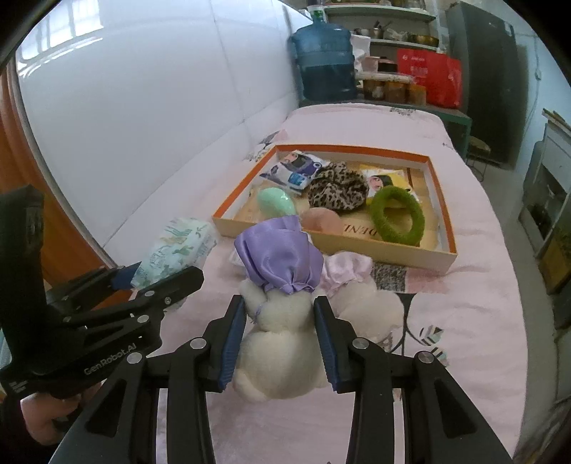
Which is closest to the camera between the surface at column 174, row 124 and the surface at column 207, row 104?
The surface at column 174, row 124.
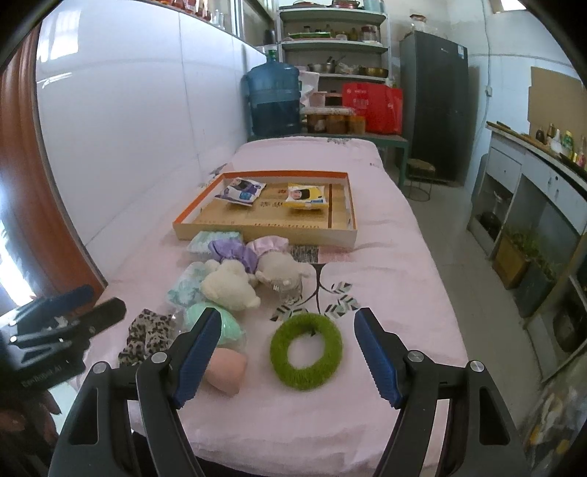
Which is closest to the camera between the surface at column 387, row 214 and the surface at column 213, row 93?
The surface at column 387, row 214.
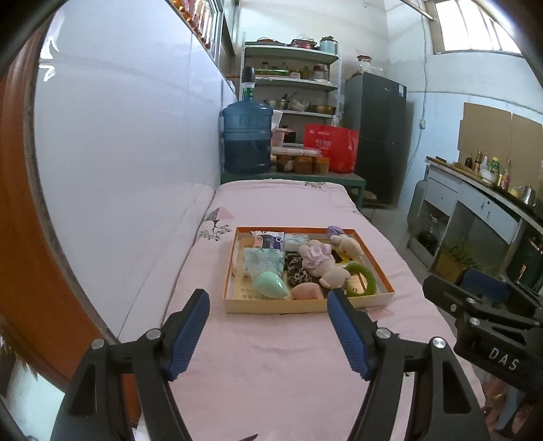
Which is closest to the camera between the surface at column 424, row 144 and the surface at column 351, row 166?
The surface at column 351, row 166.
